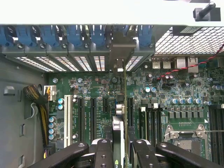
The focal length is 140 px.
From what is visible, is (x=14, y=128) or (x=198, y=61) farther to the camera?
(x=198, y=61)

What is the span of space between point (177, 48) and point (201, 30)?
1.94 inches

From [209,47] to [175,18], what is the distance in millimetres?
125

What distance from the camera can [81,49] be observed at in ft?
0.421

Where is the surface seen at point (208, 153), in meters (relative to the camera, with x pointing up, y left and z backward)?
(-0.116, -0.167, -0.234)

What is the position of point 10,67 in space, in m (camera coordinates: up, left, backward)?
(0.020, 0.110, -0.148)

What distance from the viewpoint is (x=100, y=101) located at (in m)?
0.235

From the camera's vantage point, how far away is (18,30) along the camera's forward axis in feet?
0.364

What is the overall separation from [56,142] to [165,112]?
190 millimetres

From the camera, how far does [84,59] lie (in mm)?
154

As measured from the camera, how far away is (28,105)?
180 millimetres

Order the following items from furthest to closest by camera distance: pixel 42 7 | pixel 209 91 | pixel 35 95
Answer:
pixel 209 91 > pixel 35 95 > pixel 42 7

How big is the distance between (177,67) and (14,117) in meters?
0.234

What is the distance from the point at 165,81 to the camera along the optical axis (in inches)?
9.45

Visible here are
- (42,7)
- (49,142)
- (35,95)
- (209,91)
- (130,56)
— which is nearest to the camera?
(42,7)

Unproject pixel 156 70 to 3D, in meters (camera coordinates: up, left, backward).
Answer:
(0.027, -0.079, -0.241)

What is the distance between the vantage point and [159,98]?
0.238 m

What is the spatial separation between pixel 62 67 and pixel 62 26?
0.083 metres

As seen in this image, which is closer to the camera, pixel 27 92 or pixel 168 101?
pixel 27 92

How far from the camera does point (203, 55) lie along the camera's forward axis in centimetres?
21.2

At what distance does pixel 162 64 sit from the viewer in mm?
229

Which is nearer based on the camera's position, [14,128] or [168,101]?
[14,128]

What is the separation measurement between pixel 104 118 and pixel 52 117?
0.281 feet
